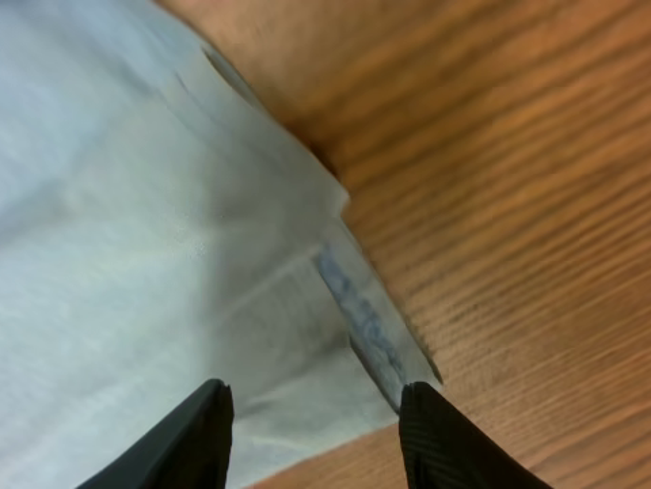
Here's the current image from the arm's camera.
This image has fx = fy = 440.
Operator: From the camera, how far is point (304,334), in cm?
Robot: 15.5 centimetres
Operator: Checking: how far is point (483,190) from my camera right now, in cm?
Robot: 14.0 centimetres
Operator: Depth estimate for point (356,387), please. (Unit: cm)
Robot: 16.3 centimetres
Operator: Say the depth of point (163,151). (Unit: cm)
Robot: 13.1 centimetres
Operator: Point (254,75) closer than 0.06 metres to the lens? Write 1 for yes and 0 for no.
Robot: 0
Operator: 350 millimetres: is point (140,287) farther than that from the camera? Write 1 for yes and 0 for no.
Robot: 0
